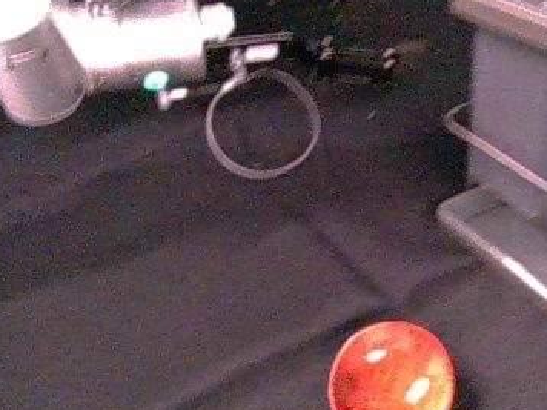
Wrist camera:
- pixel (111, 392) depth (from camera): 35 centimeters
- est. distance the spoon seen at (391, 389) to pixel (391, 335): 3 centimeters
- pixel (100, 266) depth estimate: 44 centimeters
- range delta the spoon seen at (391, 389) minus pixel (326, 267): -10 centimeters
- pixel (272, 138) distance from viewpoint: 54 centimeters
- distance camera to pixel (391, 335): 31 centimeters
